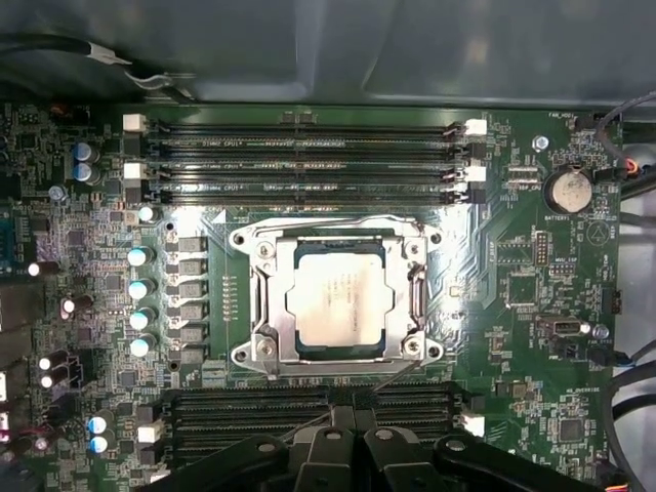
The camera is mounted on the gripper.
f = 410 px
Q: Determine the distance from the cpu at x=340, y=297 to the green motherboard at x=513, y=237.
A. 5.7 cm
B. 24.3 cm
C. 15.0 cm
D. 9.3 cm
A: D. 9.3 cm
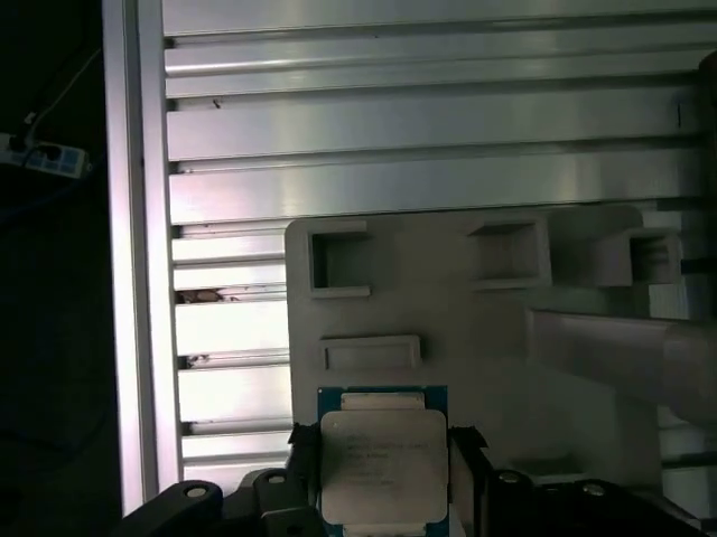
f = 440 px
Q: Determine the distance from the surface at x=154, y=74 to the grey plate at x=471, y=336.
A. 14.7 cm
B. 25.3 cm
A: B. 25.3 cm
